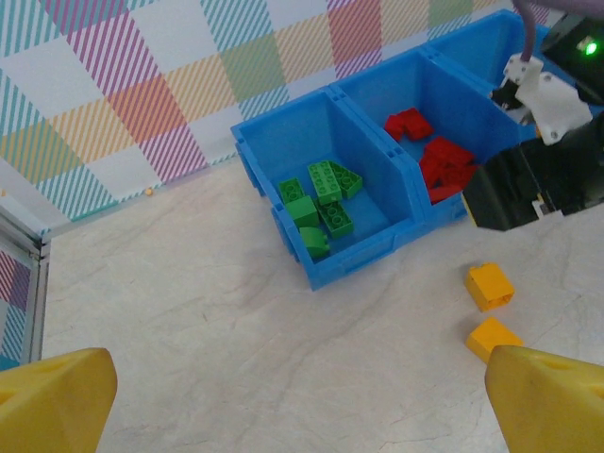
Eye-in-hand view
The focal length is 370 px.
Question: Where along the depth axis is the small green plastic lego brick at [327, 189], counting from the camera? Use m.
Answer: 0.498

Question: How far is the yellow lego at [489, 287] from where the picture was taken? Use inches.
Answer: 15.5

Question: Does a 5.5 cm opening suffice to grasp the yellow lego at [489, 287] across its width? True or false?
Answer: true

